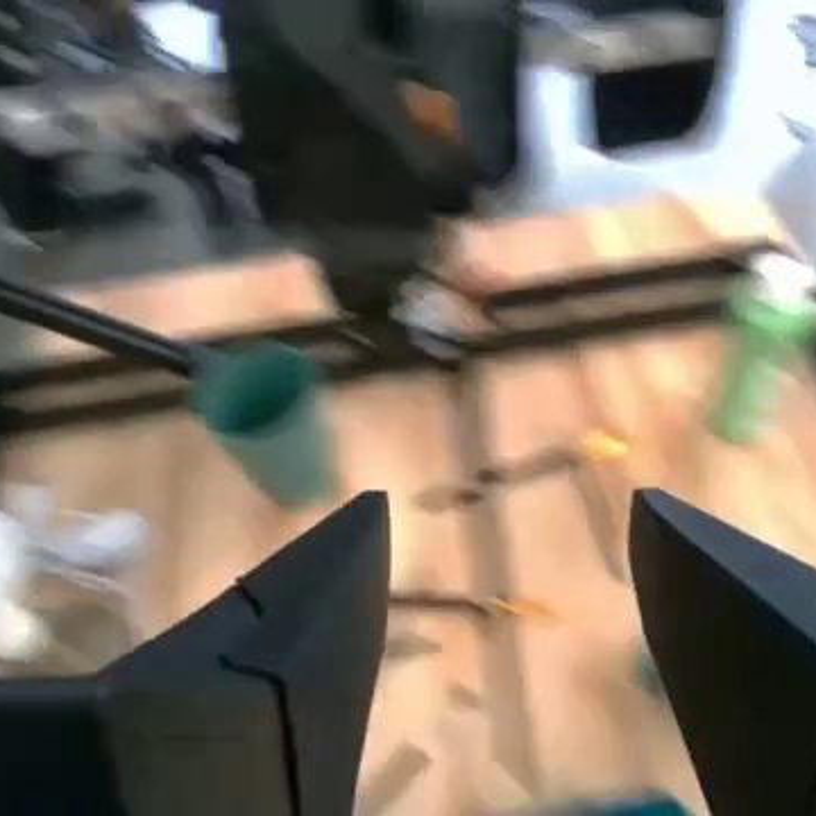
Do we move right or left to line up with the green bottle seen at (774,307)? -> right
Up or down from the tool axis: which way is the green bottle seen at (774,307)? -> down
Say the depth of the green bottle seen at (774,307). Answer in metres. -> about 0.492 m
